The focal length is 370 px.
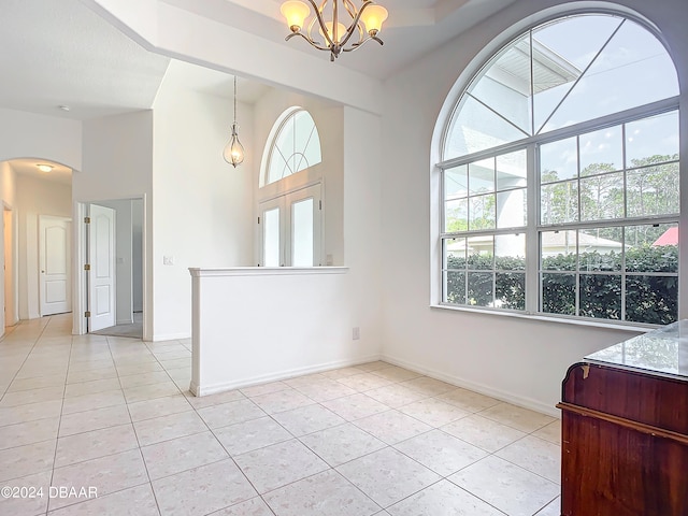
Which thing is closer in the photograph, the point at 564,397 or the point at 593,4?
the point at 564,397

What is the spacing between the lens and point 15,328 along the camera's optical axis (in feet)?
20.0

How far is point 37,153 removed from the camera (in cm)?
509

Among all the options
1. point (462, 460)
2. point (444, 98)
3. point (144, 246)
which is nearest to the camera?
point (462, 460)

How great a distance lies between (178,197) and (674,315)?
18.1 feet

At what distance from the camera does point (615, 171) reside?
7.98 ft

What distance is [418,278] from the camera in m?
3.68

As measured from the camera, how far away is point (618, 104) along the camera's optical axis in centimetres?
241

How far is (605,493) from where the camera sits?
1051 millimetres

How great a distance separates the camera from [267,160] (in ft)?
19.2

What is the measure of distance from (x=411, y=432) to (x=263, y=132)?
493 cm

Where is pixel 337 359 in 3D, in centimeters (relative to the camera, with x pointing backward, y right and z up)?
(-383, -7, -105)

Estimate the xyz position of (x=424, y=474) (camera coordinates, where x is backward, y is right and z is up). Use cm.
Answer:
(-194, 42, -113)

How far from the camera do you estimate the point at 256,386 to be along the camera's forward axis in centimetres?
328

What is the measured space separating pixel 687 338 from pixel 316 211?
11.5 feet

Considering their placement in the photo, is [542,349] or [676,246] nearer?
[676,246]

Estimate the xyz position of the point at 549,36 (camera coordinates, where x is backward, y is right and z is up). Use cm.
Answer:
(-280, 155, 167)

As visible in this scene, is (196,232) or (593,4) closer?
(593,4)

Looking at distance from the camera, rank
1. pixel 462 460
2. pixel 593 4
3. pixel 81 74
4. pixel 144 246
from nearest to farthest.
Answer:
pixel 462 460 → pixel 593 4 → pixel 81 74 → pixel 144 246

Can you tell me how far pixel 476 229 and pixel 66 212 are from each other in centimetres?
825

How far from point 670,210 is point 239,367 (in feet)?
10.7

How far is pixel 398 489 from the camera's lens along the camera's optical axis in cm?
182

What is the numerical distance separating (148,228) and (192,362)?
277cm
